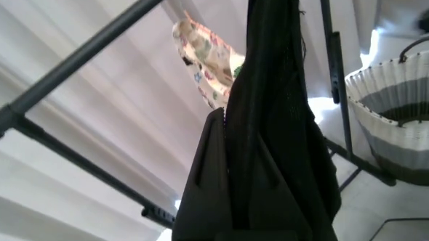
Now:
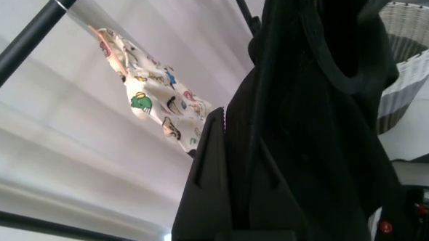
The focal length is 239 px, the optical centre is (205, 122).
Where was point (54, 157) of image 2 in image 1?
[111, 113]
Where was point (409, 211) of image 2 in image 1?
out of view
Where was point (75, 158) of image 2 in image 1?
[128, 119]
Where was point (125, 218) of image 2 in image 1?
[152, 184]
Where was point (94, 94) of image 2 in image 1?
[159, 66]
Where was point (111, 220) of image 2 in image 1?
[141, 182]
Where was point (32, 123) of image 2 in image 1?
[102, 79]
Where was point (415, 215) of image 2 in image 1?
out of view
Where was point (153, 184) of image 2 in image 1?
[185, 162]
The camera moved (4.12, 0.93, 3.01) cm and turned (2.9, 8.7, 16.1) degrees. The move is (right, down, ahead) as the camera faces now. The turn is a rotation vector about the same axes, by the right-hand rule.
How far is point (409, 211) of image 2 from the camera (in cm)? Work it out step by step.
Match in image 1: out of view, so can't triangulate
Depth ≈ 70.0 cm
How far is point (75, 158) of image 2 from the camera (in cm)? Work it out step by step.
Match in image 1: (128, 119)
Lens distortion: small
Corrected for the turn = (128, 119) rotated by (-2.9, -8.7, -16.1) degrees = (90, 159)
Parallax in x = 90 − 75 = 15 px
Pixels from centre = 90 − 205 = -115 px
Depth = (focal length × move right − pixels from centre × move ahead) / parallax = (239 × 4.12 − (-115) × 3.01) / 15 = (984.68 − (-346.15)) / 15 = 1330.83 / 15 = 88.7 cm
